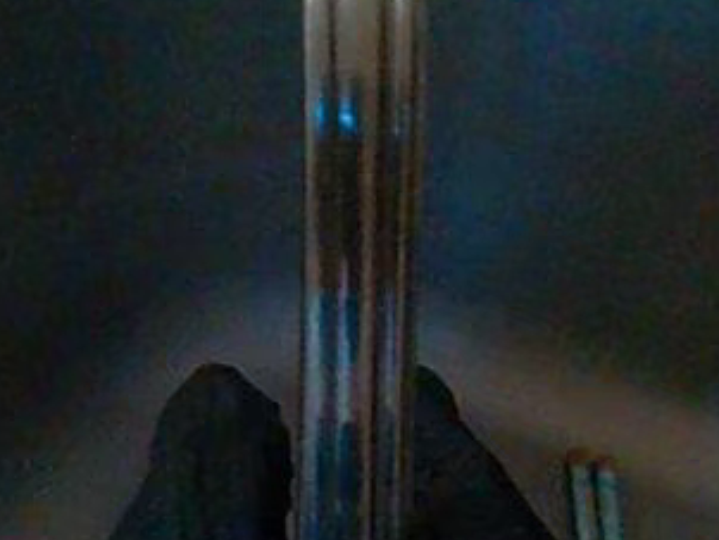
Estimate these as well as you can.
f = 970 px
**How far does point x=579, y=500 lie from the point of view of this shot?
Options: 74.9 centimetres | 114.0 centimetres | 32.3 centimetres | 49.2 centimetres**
32.3 centimetres

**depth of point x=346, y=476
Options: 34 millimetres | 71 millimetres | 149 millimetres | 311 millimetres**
71 millimetres

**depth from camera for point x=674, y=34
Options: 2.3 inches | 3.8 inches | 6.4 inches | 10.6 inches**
10.6 inches

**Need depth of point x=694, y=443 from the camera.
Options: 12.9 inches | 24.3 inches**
12.9 inches

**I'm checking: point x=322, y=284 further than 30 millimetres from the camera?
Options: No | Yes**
Yes

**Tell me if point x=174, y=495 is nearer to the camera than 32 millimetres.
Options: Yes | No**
No

